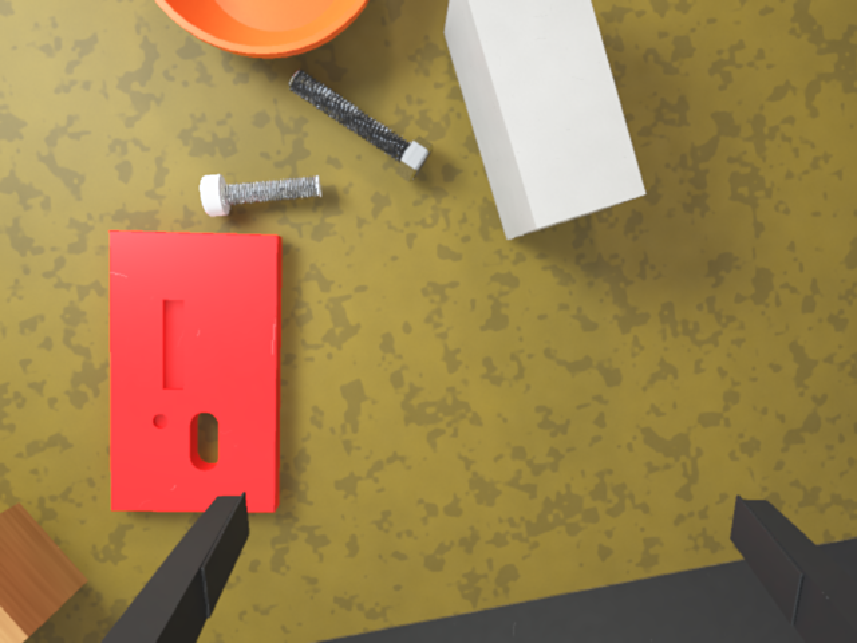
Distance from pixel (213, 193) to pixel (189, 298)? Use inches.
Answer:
2.0
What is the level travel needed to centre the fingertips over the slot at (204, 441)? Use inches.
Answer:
4.7
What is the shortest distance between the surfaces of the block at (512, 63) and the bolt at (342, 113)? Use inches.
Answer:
0.9
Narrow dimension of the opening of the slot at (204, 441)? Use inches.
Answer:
0.6
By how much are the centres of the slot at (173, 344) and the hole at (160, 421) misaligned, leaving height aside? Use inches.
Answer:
1.5
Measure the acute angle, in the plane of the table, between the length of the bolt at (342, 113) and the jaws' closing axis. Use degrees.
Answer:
33
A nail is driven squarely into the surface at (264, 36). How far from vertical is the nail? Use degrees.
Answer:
43
